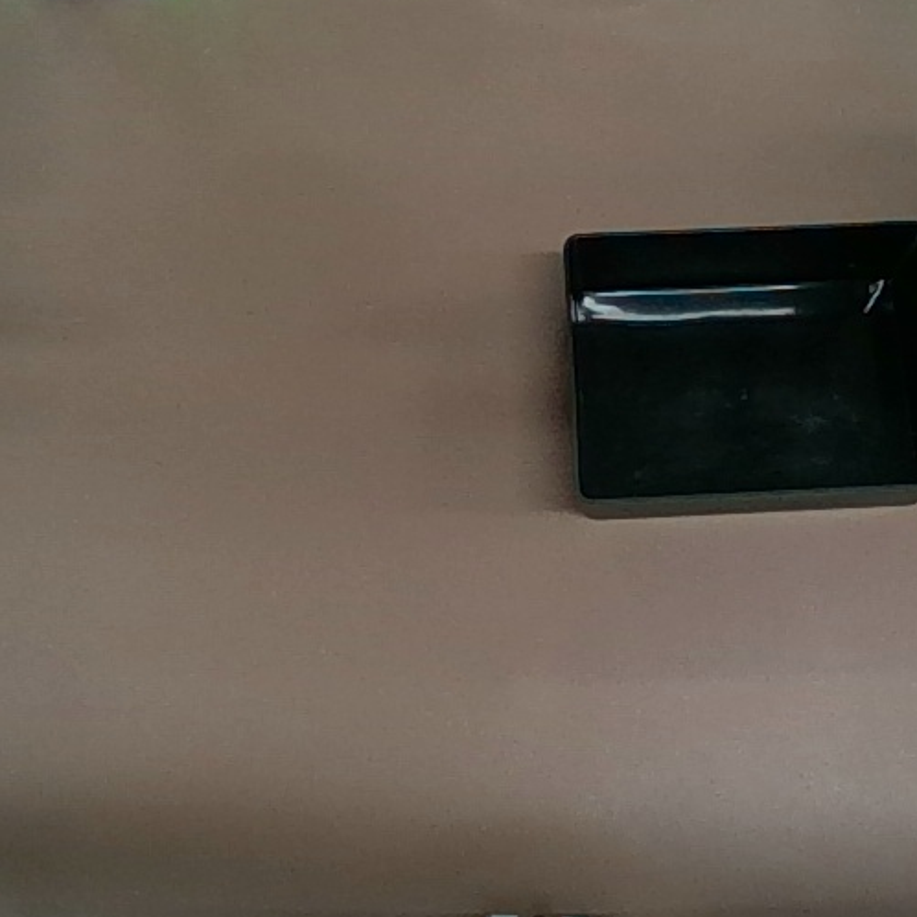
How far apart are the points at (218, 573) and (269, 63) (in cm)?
52.6
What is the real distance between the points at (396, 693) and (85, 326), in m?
0.46
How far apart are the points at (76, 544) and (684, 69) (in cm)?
74.3
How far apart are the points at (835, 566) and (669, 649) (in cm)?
16.5
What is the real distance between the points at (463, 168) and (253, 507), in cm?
38.8
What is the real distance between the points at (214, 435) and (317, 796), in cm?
33.5
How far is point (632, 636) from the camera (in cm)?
104.5
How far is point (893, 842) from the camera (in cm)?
99.0
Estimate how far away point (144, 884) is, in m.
0.98
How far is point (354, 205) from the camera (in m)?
1.18
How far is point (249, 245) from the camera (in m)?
1.17
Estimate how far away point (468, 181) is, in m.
1.19
